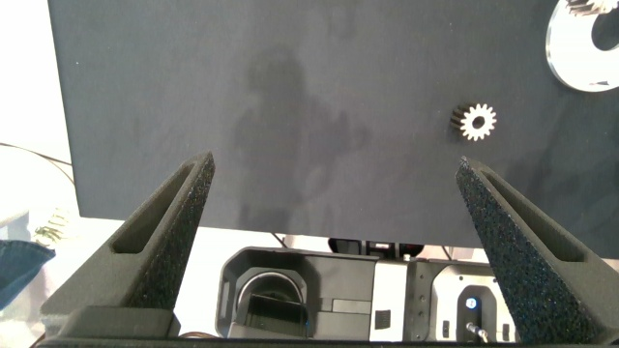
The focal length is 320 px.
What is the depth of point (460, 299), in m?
0.515
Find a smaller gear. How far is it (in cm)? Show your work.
Pixel: (474, 120)
Opposite edges: (473, 104), (473, 139)
Span in pixels = 139 − 104 = 35 px
Real span ≈ 3.9 cm
Depth = focal length × real span ÷ span in pixels = 320 × 3.9 ÷ 35 = 35.7 cm
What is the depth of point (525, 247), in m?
0.083
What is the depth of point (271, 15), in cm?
32.7
